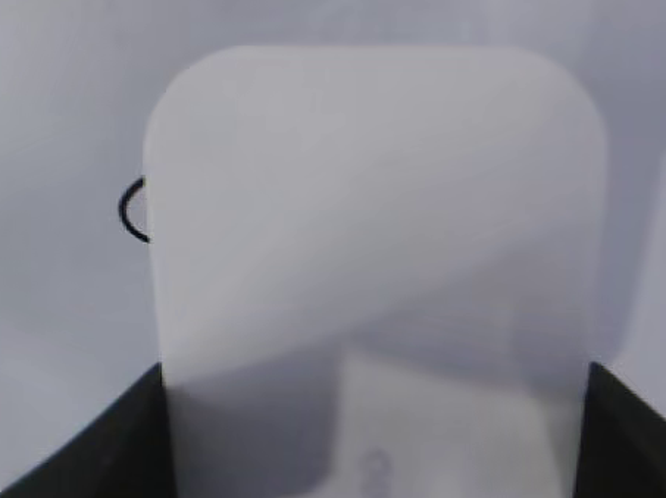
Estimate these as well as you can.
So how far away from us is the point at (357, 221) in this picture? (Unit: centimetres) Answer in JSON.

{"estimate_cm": 9.7}

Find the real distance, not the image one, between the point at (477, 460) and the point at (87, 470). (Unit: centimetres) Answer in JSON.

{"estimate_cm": 5.4}

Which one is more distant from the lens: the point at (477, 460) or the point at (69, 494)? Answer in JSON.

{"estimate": "point at (477, 460)"}

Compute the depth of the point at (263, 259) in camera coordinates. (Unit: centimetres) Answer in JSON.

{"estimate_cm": 9.9}

